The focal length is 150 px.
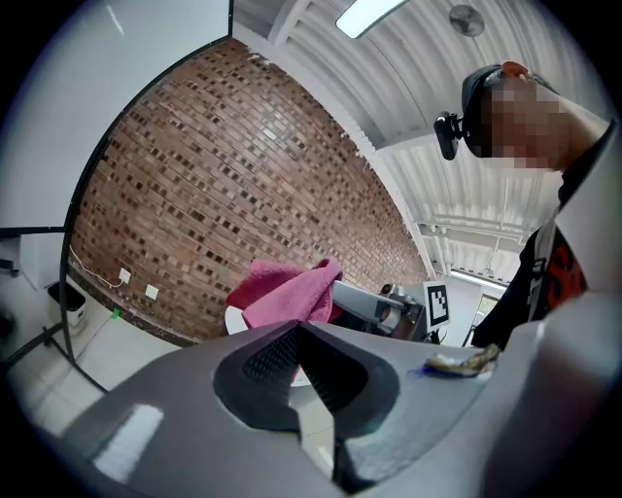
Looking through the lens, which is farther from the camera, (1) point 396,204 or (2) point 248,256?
(1) point 396,204

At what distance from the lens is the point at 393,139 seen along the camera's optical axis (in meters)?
1.344

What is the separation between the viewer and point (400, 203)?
6.441ft

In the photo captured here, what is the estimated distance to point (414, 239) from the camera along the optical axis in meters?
2.415

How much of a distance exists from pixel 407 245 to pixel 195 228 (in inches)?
112.17

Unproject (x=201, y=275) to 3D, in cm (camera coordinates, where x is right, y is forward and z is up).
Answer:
(-70.0, 78.9, -18.1)

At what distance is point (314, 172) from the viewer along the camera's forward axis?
1.134 metres

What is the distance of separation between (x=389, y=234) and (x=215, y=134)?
2.142 meters

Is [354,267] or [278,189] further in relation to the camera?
[354,267]

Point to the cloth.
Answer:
(287,293)

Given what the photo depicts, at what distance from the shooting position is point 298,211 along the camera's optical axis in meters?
1.112

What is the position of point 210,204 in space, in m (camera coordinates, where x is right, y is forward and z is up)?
(-0.619, 0.767, 0.254)

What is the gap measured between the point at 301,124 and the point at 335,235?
999 millimetres

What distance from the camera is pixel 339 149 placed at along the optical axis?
122.8 centimetres

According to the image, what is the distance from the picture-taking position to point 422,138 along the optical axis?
107.3 cm

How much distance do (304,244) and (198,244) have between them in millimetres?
753

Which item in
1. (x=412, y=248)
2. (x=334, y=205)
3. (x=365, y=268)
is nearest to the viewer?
(x=334, y=205)

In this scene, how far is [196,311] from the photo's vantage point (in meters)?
0.788
